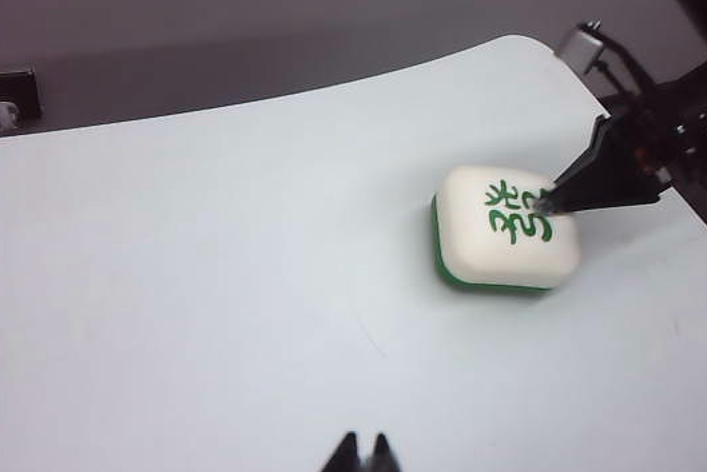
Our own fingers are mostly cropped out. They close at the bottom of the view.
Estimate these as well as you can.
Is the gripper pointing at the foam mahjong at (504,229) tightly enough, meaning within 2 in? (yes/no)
no

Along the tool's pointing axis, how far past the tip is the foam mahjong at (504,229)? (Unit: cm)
Approximately 30.4 cm.

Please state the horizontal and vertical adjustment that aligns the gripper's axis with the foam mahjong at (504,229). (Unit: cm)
Right by 6.5 cm, down by 13.8 cm.

